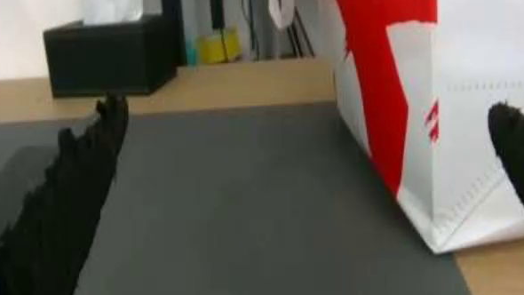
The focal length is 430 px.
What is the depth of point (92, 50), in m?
0.761
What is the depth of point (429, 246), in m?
0.349
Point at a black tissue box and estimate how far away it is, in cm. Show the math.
Pixel: (127, 58)
Opposite edges: (47, 62), (175, 52)
Apparent span = √((175 - 47)² + (62 - 52)²) = 128 px
True span ≈ 22.9 cm
Distance = focal length · true span / apparent span = 430 · 22.9 / 128 = 76.9 cm
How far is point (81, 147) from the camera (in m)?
0.098
